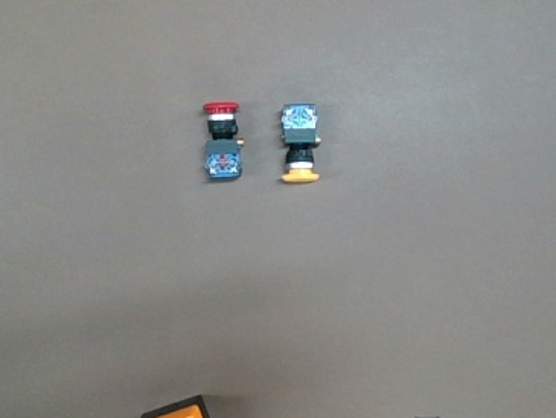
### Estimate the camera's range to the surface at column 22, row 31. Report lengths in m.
0.629 meters

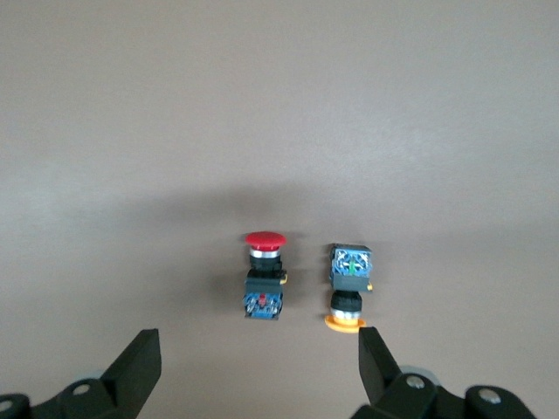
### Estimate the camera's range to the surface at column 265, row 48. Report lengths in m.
0.315 meters

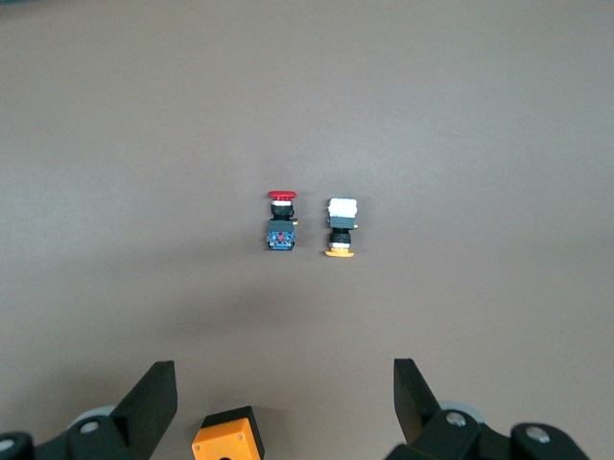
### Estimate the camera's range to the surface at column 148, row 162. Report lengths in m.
0.510 meters

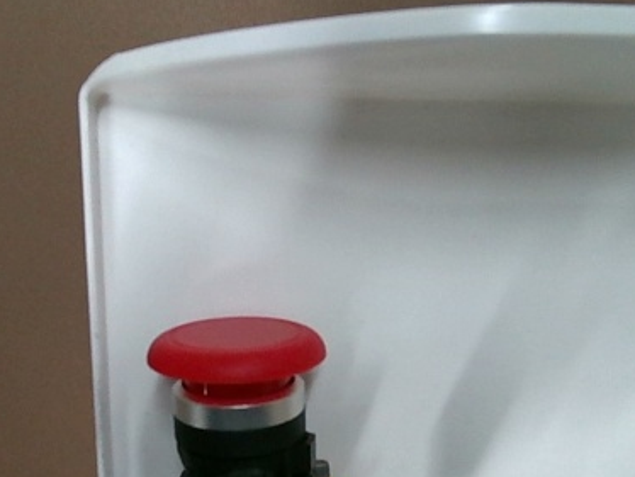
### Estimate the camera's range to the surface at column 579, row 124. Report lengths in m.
0.166 meters

